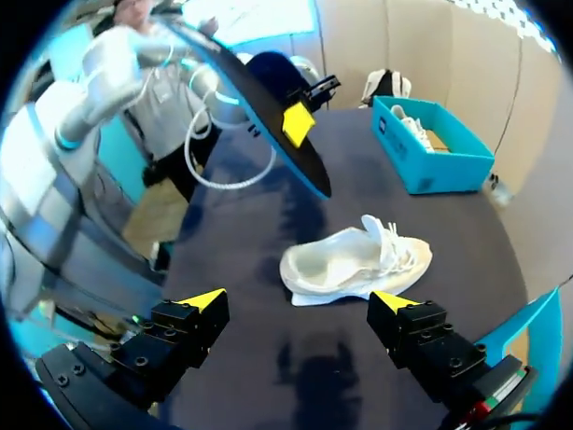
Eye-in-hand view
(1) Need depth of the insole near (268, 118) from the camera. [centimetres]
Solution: 13.2 centimetres
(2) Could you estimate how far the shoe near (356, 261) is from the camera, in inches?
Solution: 13.1 inches
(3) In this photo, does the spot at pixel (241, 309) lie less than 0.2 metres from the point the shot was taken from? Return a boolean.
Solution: False
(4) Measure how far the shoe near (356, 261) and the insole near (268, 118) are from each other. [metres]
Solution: 0.289 metres
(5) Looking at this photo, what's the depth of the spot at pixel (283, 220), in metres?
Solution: 0.466 metres
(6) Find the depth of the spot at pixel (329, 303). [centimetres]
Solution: 33.1 centimetres
